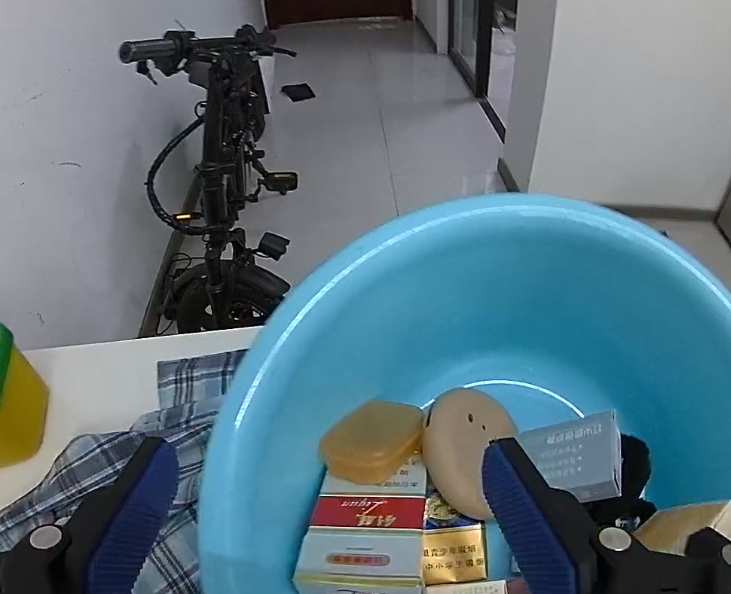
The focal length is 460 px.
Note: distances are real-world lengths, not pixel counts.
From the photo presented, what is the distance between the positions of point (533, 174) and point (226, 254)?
3.549ft

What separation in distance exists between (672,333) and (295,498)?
22.8cm

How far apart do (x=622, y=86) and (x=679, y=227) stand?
68.9 cm

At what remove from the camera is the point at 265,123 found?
7.190 ft

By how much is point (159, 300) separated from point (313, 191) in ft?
2.411

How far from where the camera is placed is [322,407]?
222mm

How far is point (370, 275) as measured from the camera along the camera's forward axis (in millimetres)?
216

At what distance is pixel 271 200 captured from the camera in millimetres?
1744

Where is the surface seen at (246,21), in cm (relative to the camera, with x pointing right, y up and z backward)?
(-76.9, 189.5, -268.3)

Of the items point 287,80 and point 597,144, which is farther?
point 287,80

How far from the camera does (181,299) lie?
1082 millimetres

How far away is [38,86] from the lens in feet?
2.449

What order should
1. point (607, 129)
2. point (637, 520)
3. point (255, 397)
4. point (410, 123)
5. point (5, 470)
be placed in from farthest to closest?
point (410, 123) → point (607, 129) → point (5, 470) → point (637, 520) → point (255, 397)

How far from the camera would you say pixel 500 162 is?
1.787 meters

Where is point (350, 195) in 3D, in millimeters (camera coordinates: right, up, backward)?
(-53, 390, -1746)

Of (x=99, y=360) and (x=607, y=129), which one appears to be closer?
(x=99, y=360)

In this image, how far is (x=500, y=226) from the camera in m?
0.231
